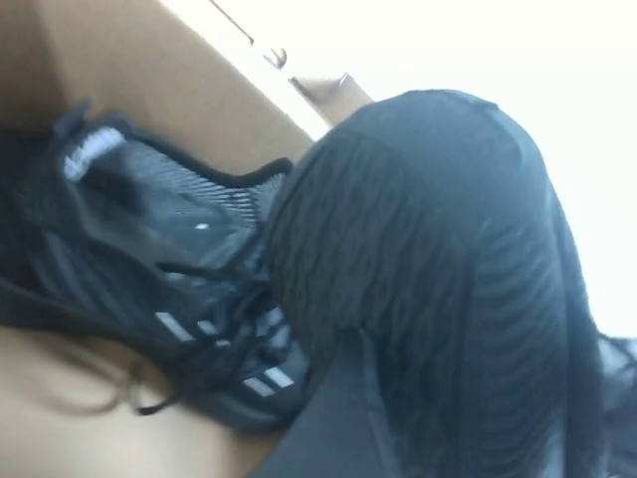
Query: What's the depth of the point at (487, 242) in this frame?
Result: 10.1 cm
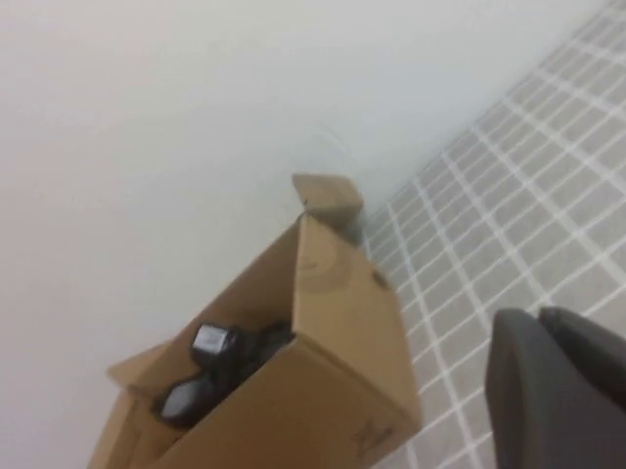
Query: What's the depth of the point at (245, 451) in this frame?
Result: 44.7 cm
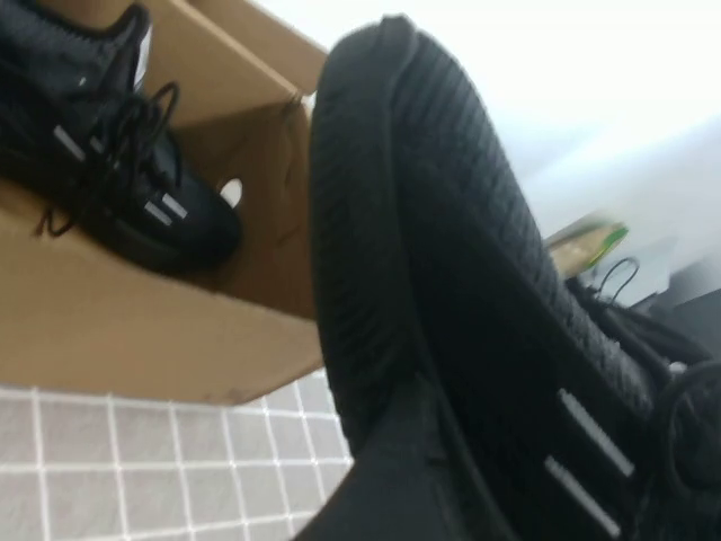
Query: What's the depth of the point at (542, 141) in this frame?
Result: 109.1 cm
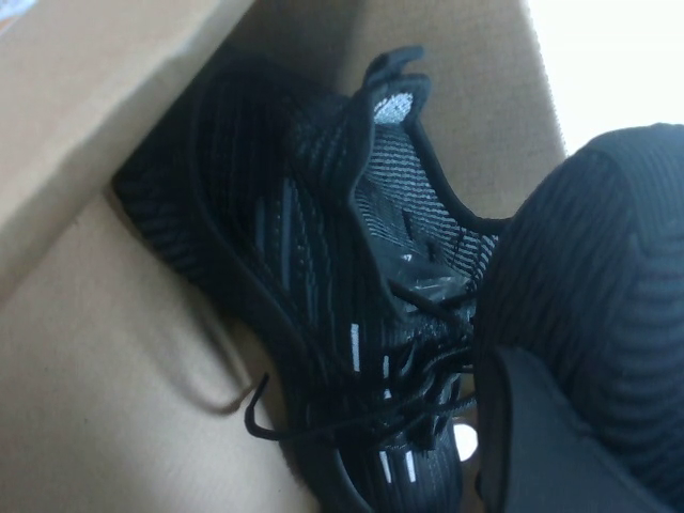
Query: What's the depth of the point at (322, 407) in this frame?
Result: 25.3 cm
